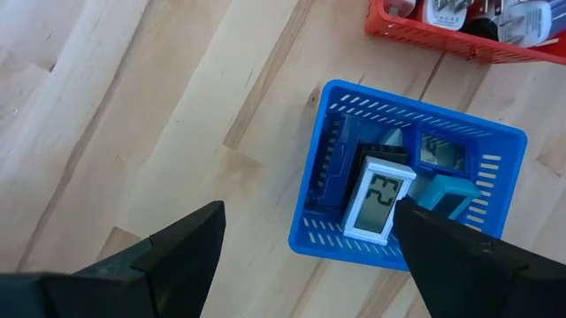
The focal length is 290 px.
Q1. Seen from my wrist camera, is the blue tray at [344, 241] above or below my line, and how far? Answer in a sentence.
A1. In the gripper frame, the vertical correction needed to align with the blue tray at [344, 241] is 71 millimeters down.

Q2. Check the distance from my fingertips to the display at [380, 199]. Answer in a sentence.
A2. The distance separating the display at [380, 199] from the fingertips is 118 millimeters.

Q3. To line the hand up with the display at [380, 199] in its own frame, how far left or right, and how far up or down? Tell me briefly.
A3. You'd move 60 millimeters to the right and 42 millimeters down.

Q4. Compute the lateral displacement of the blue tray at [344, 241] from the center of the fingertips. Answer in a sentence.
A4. The sideways correction needed to align the end effector with the blue tray at [344, 241] is 33 millimeters to the right.

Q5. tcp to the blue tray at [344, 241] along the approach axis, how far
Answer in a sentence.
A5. Along where the gripper points, the separation between its tips and the blue tray at [344, 241] is 81 millimeters.

